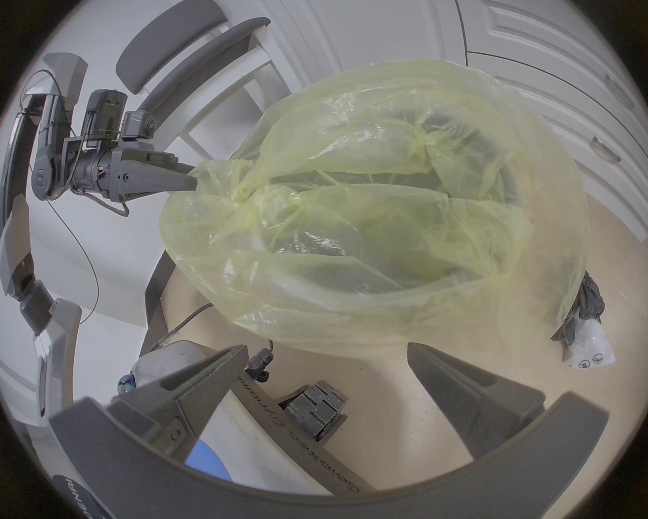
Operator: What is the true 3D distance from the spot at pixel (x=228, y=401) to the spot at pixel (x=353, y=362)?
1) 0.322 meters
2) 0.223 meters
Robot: 2
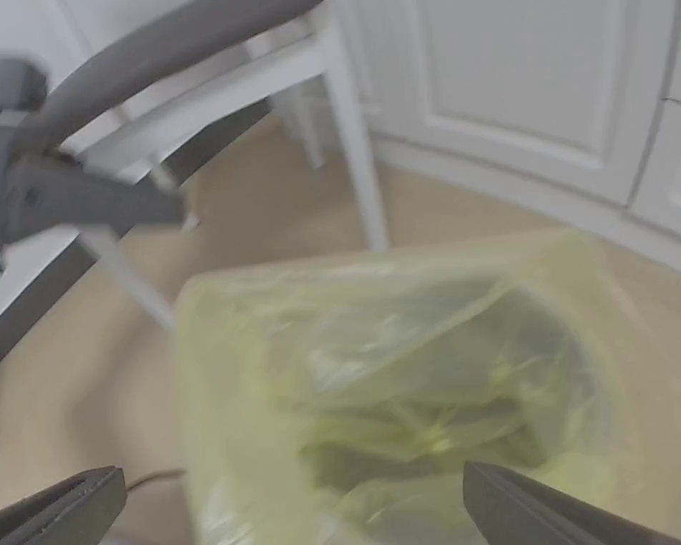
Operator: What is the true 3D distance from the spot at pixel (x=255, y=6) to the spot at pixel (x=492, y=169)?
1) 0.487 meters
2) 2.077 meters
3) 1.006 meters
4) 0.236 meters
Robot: 1
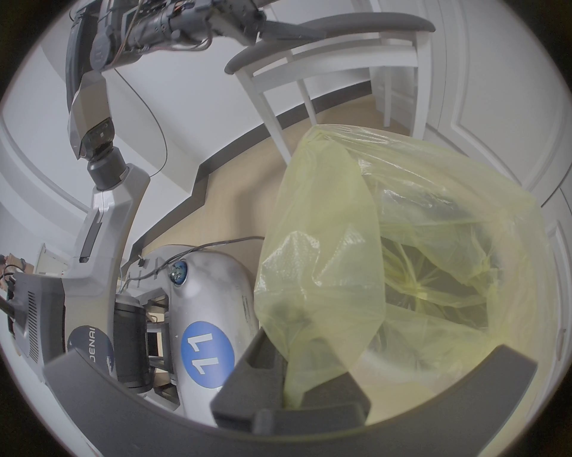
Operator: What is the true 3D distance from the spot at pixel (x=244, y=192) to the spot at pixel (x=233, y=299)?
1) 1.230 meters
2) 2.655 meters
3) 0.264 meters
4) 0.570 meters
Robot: 4
